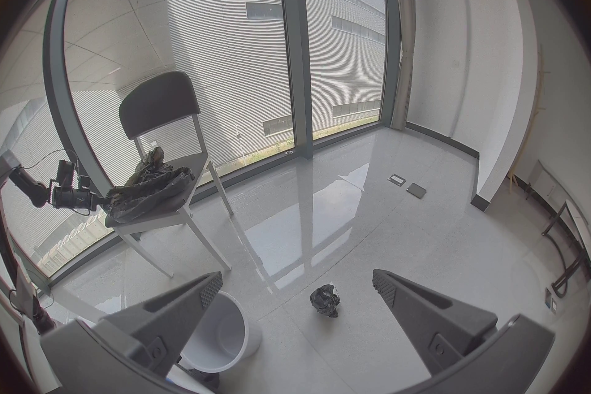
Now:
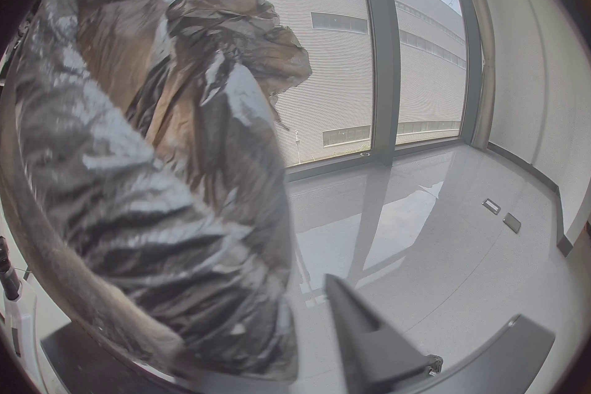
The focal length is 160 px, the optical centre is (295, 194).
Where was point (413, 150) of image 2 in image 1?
[332, 141]
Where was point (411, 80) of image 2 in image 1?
[326, 83]
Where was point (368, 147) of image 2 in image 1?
[292, 145]
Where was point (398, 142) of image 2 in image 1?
[318, 136]
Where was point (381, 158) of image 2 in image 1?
[303, 154]
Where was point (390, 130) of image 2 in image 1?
[306, 127]
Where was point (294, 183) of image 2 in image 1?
[233, 186]
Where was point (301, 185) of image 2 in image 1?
[239, 187]
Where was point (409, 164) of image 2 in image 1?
[328, 155]
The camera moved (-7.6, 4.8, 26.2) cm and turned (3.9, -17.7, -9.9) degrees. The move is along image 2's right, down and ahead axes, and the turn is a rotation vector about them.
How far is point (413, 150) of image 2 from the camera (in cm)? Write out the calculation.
In image 1: (332, 141)
Lens distortion: too large to triangulate
Depth ≈ 113.1 cm
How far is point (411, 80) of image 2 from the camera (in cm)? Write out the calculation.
In image 1: (326, 83)
Lens distortion: too large to triangulate
Depth ≈ 88.2 cm
